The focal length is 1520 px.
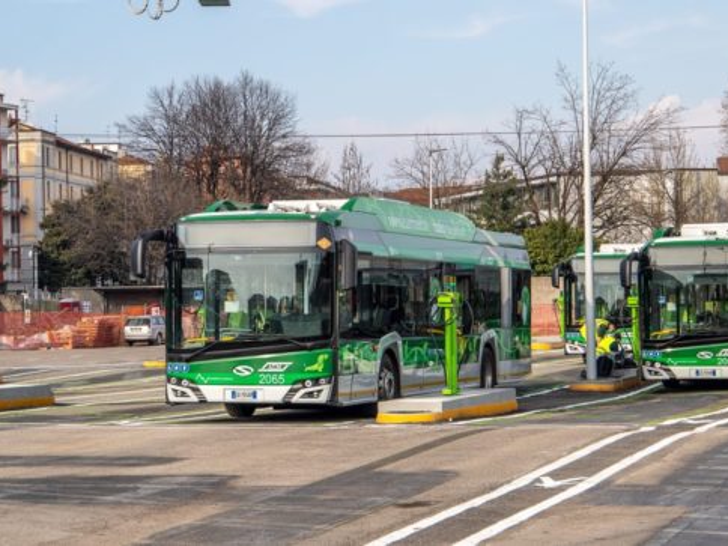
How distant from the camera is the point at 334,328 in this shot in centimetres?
2072

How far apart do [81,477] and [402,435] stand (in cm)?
532

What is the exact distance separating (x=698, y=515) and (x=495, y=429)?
8.10 m

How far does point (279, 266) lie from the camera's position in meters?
20.8

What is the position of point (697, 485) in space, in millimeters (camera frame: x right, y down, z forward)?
(2909, 1852, 13209)

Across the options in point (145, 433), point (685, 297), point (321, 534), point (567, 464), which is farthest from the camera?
point (685, 297)

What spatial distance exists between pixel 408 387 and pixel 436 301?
1.41 meters

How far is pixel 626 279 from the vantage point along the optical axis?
2872 centimetres

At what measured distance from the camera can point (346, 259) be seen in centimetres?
2049

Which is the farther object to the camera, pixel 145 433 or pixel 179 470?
pixel 145 433

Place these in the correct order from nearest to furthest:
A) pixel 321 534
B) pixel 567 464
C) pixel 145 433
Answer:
pixel 321 534 < pixel 567 464 < pixel 145 433

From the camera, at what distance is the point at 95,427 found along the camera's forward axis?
69.6ft

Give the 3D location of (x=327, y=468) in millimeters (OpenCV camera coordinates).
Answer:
(-368, 1955, 15160)

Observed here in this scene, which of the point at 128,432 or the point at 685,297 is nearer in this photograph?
the point at 128,432

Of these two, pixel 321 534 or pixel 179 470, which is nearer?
pixel 321 534

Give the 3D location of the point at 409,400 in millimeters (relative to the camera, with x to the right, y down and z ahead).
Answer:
(649, 1808, 21433)

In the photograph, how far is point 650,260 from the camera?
29124 millimetres

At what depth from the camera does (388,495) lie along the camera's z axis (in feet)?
42.6

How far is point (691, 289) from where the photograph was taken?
2879 centimetres

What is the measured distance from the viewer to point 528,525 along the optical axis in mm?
11083

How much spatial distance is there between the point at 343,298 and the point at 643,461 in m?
6.79

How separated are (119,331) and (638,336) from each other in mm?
42559

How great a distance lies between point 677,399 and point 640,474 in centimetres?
1324
